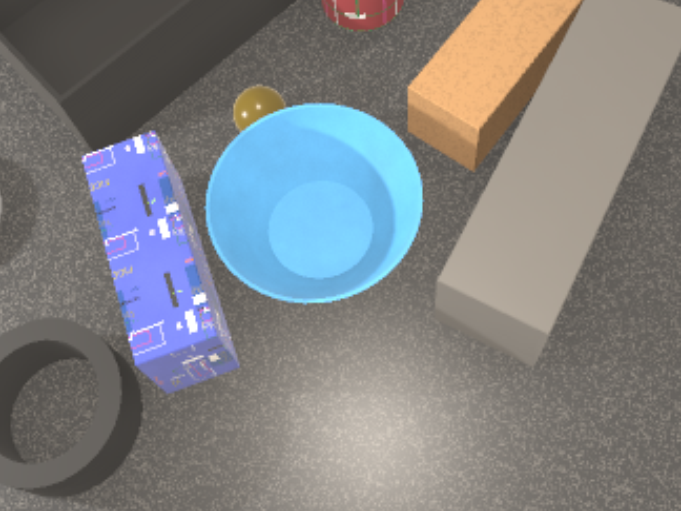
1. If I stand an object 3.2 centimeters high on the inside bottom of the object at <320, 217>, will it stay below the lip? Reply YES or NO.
YES
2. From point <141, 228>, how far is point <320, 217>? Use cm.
13.4
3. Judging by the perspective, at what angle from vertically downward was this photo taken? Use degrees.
21
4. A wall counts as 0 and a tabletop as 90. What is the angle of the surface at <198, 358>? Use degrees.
0
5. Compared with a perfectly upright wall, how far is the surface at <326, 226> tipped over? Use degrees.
90
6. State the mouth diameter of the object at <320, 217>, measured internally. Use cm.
13.8
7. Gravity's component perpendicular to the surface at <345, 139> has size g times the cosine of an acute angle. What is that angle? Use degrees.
58
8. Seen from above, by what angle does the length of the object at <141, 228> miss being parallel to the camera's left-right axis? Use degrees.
70
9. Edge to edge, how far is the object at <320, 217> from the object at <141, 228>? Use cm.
1.2
